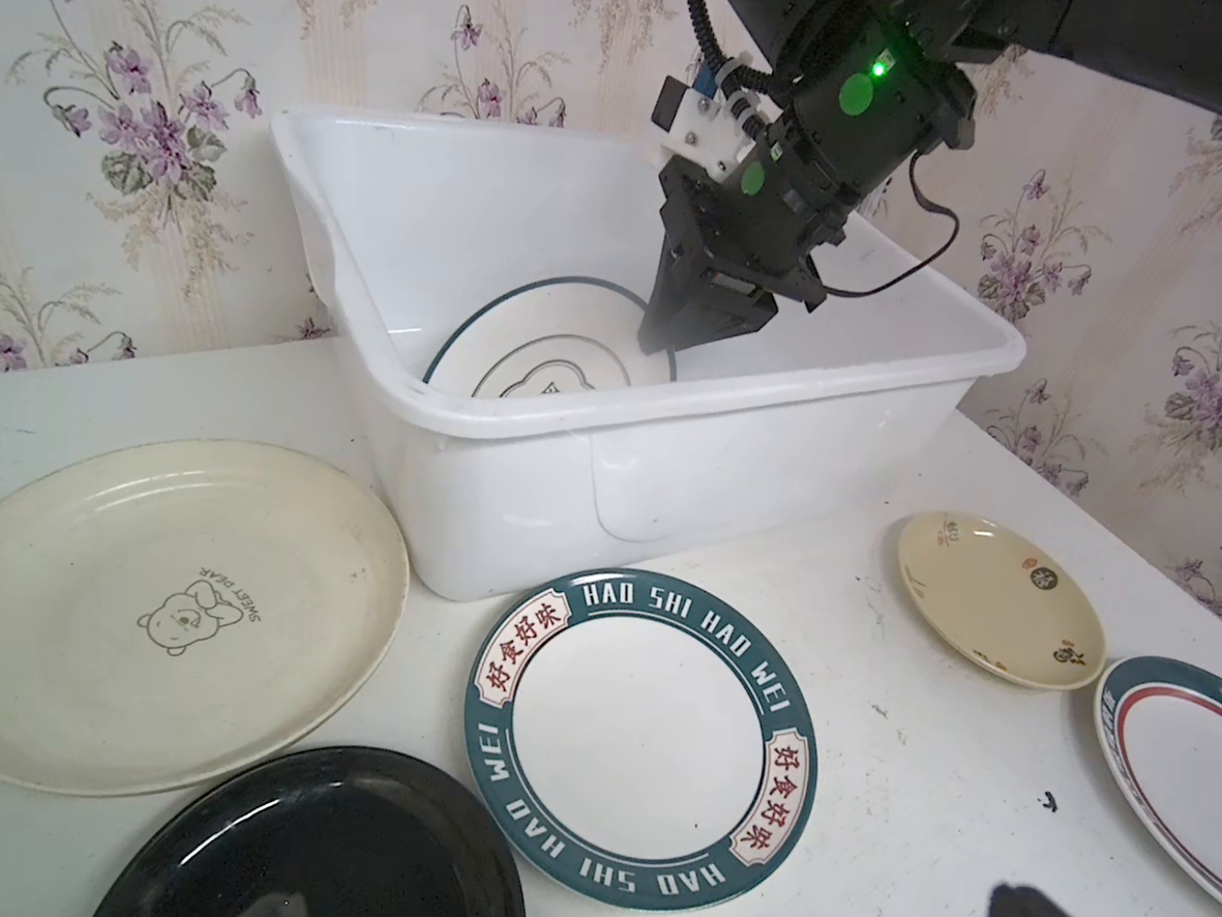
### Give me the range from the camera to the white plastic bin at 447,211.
51.3 cm

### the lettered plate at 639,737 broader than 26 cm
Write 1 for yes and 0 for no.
0

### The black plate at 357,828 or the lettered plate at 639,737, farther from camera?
the lettered plate

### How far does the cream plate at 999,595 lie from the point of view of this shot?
51.4 cm

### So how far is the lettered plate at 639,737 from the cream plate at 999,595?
31.0 cm

